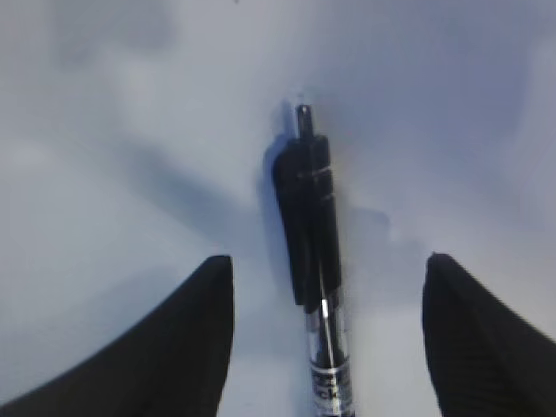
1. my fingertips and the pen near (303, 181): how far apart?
2.8 centimeters
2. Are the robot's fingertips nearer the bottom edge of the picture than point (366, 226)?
yes
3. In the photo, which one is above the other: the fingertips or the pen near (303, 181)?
the pen near (303, 181)
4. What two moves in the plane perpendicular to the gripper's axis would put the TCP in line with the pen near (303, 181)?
left by 0.7 centimeters and up by 2.1 centimeters
